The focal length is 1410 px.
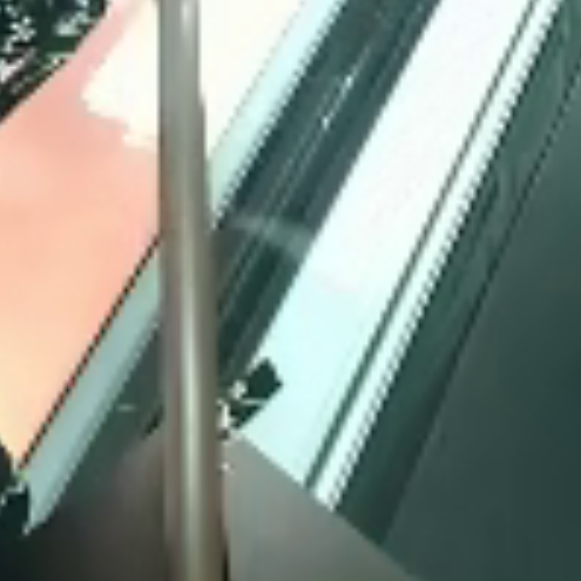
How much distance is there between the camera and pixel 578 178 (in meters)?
0.449

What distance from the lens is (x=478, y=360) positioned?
0.407 metres

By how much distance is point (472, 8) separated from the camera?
48.2 cm

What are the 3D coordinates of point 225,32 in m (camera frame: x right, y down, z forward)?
(-0.020, -0.079, 0.431)

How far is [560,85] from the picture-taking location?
1.539 ft

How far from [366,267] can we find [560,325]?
0.193 ft

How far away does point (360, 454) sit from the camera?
1.290 ft

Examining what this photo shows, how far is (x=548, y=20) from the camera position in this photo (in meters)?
0.494

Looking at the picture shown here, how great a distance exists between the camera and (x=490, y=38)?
0.480 metres

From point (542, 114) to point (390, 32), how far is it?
5.6 centimetres

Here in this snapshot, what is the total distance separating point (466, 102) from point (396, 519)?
15.2 cm

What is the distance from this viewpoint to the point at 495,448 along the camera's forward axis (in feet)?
1.302

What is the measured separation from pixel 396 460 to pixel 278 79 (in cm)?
12.3

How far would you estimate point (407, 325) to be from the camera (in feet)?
1.371

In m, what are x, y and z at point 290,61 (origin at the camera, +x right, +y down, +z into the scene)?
(0.000, -0.071, 0.438)

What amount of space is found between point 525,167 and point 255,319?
10.8 centimetres

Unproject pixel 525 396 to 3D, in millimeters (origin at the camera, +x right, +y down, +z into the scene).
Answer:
(66, 30, 408)

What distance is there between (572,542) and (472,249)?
0.092m
